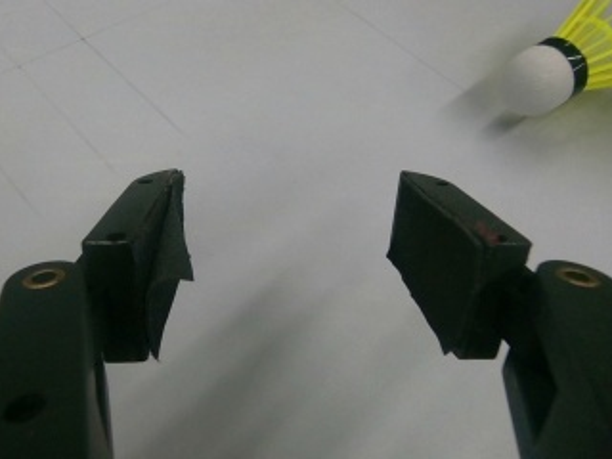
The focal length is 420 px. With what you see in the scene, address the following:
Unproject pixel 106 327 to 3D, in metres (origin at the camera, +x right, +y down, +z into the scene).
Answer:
(-0.037, 0.018, 0.074)

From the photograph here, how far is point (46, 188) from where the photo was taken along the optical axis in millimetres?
141

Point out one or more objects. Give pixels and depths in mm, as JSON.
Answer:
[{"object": "shuttlecock", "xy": [576, 62], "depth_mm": 175}]

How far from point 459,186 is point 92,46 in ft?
0.563

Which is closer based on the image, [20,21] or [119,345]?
[119,345]

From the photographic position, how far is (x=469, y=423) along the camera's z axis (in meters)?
0.131

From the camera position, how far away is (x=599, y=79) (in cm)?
18.4

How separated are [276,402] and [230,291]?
0.037 meters

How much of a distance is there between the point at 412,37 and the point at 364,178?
0.100 metres

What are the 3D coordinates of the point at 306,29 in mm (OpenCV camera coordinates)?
(0, -101, 209)

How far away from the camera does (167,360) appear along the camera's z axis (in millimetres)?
122

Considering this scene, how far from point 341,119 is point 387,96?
2.9 cm

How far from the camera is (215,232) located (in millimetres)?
146

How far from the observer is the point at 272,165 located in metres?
0.165

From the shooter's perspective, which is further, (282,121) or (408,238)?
(282,121)

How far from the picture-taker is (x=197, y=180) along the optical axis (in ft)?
0.507

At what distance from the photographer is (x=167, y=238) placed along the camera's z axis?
8.9cm

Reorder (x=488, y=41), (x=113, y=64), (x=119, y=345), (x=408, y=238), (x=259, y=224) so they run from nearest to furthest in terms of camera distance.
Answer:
(x=119, y=345), (x=408, y=238), (x=259, y=224), (x=113, y=64), (x=488, y=41)
